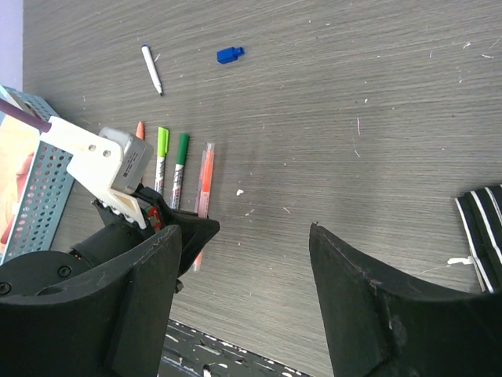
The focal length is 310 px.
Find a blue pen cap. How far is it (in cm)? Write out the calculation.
Location: (230, 55)
Opposite edges: (216, 59), (243, 50)
Size in the image = √((243 - 216)² + (59 - 50)²) = 28 px
True size ≈ 3.5 cm
Distance = focal length · true size / size in the image = 310 · 3.5 / 28 = 38.8 cm
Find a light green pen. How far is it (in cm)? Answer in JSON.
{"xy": [161, 151], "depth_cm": 43.1}
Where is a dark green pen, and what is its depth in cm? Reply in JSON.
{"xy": [180, 161], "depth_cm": 41.2}
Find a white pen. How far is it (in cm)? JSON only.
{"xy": [151, 69], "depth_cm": 44.2}
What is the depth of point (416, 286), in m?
0.07
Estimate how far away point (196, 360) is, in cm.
41.5
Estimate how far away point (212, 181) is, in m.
0.40
